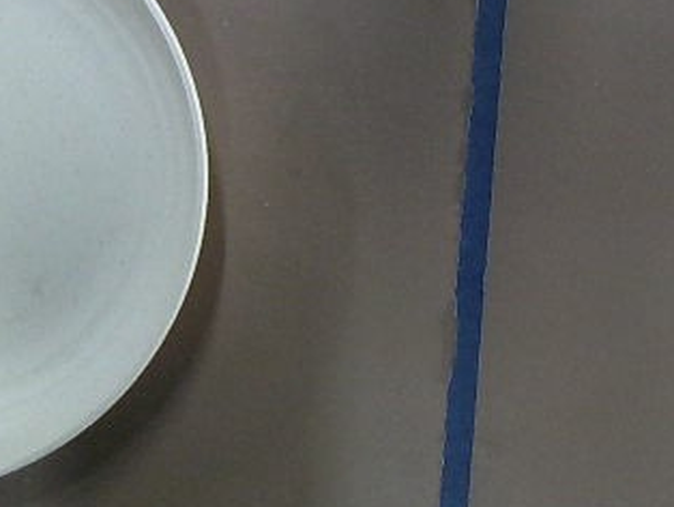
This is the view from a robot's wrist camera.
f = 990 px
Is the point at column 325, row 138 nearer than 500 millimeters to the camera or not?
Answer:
yes
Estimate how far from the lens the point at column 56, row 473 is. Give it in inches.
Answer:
I'd say 14.5 inches.
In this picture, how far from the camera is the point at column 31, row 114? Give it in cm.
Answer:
Its depth is about 35.1 centimeters.
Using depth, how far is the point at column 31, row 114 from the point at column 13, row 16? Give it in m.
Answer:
About 0.033 meters, straight-line.
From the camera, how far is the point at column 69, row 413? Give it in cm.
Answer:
Close to 34.4 centimeters.
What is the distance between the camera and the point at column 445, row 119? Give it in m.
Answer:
I'd say 0.333 meters.
